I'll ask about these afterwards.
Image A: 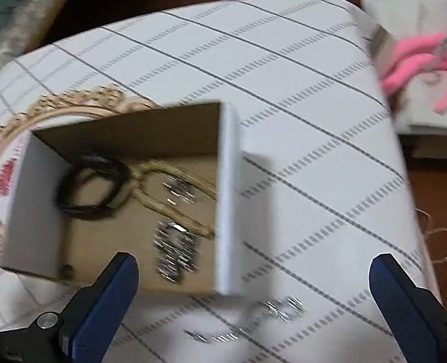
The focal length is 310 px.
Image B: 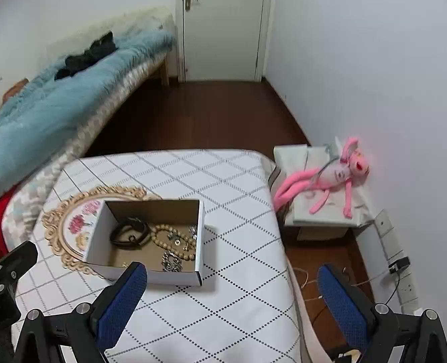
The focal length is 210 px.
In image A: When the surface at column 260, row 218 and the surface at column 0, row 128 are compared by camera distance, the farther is the surface at column 0, row 128.
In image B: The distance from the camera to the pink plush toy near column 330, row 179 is 76cm.
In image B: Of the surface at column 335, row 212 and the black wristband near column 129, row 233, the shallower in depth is the black wristband near column 129, row 233.
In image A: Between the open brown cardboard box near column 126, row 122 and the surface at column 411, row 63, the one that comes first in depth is the open brown cardboard box near column 126, row 122.
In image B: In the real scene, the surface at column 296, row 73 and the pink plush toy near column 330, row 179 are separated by 96cm, point to point.
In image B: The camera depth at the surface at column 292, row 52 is 131cm.
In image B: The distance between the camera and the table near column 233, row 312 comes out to 27cm.
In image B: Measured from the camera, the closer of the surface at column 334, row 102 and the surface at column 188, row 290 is the surface at column 188, row 290.
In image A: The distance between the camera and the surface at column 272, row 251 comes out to 22cm.
